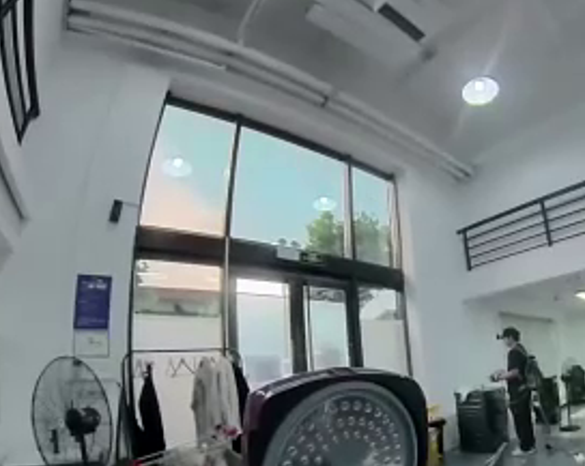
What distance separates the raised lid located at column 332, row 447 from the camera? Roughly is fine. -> Approximately 34cm.
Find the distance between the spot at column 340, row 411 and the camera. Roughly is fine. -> It's 35cm away.
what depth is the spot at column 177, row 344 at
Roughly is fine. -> Approximately 318cm.
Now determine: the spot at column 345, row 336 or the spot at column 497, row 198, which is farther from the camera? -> It's the spot at column 497, row 198.
